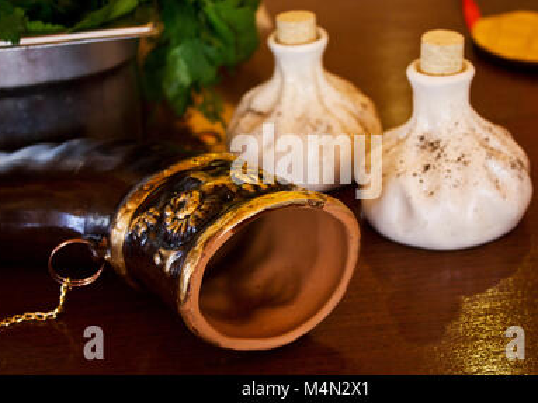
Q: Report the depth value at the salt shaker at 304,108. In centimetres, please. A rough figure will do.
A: ~51 cm
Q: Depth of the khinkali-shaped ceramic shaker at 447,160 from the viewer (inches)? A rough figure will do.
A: ~18 in
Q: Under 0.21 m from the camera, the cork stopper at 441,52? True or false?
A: false
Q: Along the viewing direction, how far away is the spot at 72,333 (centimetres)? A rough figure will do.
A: ~44 cm
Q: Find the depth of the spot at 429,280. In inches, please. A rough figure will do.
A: ~18 in
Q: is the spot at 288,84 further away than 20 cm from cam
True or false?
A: true
